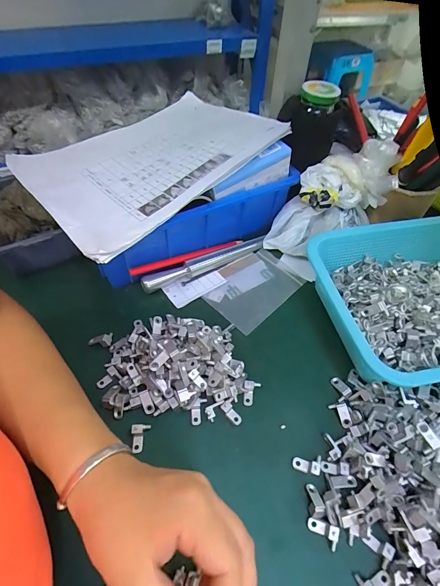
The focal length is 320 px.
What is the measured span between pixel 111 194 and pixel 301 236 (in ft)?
0.810

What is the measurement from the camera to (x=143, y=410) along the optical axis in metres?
0.317

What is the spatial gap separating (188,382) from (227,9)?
1.554 m

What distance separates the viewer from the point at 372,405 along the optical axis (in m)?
0.315

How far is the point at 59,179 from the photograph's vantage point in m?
0.403

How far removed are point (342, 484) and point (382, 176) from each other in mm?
337

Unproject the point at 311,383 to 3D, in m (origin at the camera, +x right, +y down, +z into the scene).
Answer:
(0.098, 0.097, 0.343)

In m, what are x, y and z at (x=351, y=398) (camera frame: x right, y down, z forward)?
(0.134, 0.108, 0.328)

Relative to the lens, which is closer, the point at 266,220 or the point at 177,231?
the point at 177,231

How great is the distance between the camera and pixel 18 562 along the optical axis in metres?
0.181

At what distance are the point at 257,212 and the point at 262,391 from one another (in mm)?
239

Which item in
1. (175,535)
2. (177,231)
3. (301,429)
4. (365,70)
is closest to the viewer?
(175,535)

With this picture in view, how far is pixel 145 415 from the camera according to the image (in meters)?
0.315

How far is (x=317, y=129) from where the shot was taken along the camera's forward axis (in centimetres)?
41.4

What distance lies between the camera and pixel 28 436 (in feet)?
0.715

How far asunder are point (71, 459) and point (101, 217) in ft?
0.805

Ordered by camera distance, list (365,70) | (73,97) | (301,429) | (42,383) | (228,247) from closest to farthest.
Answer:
(42,383)
(301,429)
(228,247)
(365,70)
(73,97)

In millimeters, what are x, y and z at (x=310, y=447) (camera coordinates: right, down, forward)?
(86, 146, 304)

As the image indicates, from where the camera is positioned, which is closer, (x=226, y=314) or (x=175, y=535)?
(x=175, y=535)

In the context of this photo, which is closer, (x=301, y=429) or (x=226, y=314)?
(x=301, y=429)

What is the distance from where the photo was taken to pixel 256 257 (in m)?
0.449

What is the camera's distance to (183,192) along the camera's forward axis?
36.7 cm

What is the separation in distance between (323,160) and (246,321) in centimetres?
23.6
